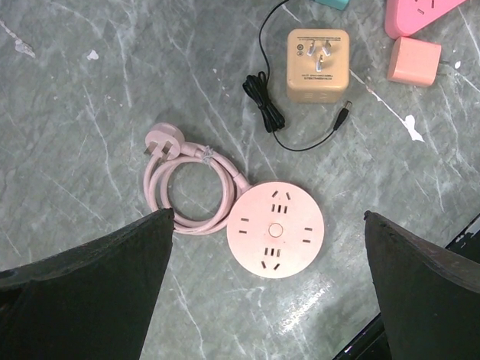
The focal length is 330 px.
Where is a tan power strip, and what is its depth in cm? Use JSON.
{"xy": [316, 46], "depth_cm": 29.9}
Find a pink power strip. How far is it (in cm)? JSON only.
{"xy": [416, 8], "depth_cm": 32.1}
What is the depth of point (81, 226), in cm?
37.6
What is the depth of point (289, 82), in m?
0.302
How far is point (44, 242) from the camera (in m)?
0.378
